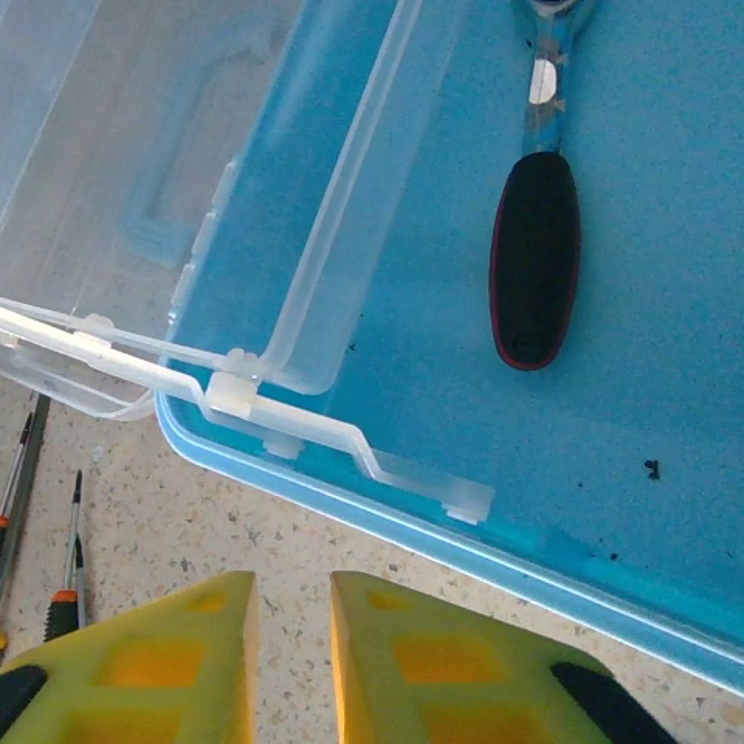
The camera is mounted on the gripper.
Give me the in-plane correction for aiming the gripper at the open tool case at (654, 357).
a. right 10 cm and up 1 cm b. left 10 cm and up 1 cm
a
